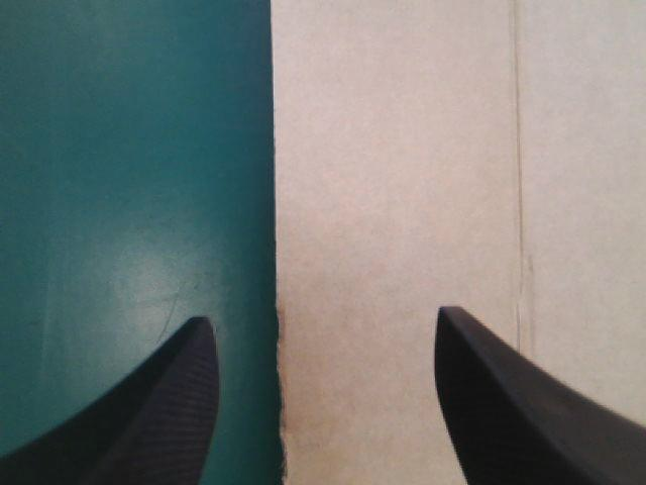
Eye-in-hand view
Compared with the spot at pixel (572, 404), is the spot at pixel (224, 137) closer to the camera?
No
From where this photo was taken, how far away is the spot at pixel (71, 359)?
~8.9 in
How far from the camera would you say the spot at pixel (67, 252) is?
~8.9 in
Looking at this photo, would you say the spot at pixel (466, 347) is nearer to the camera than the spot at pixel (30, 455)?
No
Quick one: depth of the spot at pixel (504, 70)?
~8.4 in
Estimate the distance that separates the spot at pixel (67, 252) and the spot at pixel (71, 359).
~1.9 in
